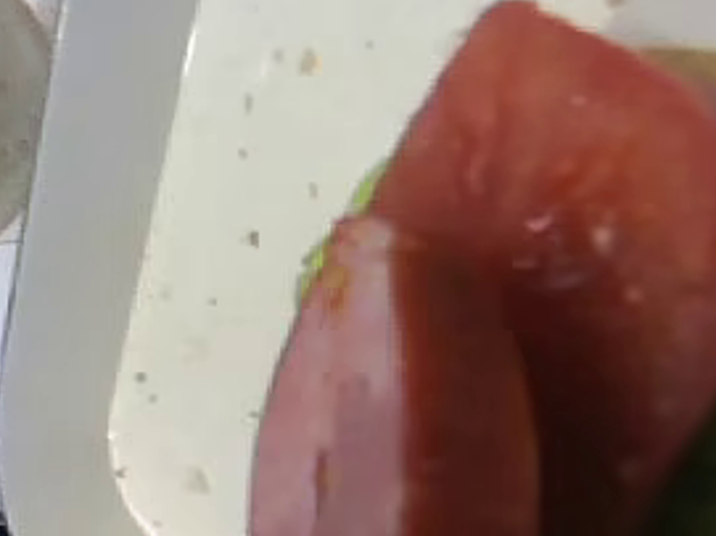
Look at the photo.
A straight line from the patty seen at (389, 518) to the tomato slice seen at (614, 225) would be 4.0 centimetres long.
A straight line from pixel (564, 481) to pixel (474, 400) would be 2.5 centimetres long.
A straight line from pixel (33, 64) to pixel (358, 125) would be 9.5 centimetres long.
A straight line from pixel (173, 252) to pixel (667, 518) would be 14.4 centimetres long.
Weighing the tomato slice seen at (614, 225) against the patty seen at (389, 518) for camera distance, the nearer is the patty.
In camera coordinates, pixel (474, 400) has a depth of 11.3 centimetres.
